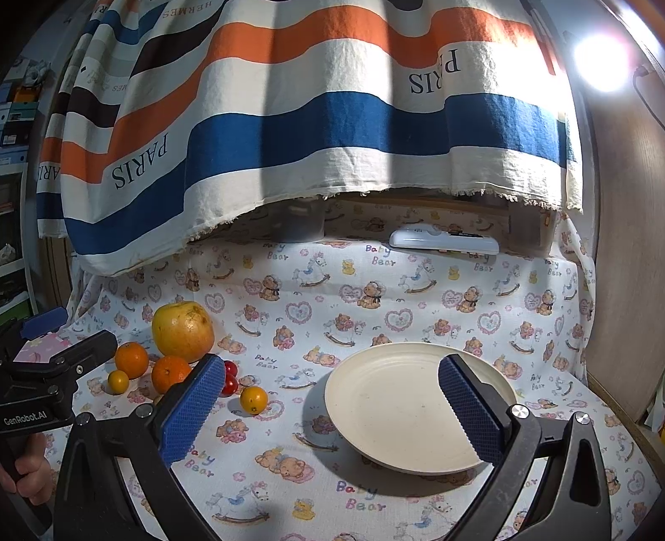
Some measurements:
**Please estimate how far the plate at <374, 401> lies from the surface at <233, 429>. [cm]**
around 14 centimeters

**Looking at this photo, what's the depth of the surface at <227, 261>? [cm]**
around 33 centimeters

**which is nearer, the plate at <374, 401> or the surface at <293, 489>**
the surface at <293, 489>

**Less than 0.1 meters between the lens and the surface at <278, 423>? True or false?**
false

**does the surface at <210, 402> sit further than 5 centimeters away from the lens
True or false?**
true

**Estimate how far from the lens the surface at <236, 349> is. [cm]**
around 33 centimeters

